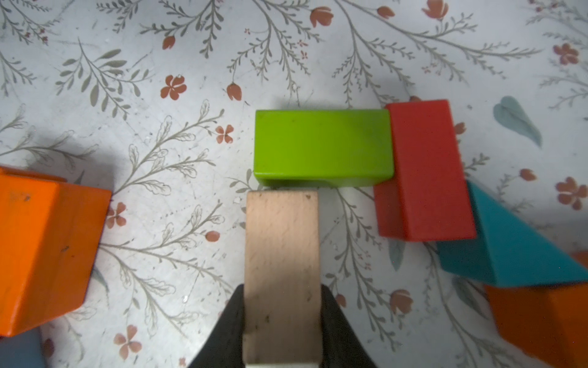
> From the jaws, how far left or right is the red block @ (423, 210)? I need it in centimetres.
right 5.7 centimetres
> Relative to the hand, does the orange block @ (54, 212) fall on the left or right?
left
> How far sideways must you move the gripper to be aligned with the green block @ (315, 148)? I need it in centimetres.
right 1.3 centimetres
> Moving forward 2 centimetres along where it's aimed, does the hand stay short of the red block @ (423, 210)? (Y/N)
N
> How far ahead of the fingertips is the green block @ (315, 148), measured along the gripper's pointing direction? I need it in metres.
0.024 metres
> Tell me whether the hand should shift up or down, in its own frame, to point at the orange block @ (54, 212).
up
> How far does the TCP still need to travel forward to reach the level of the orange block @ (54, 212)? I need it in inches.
0.4 inches
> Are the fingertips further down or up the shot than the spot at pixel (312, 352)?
up
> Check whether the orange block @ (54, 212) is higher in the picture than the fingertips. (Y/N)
Y
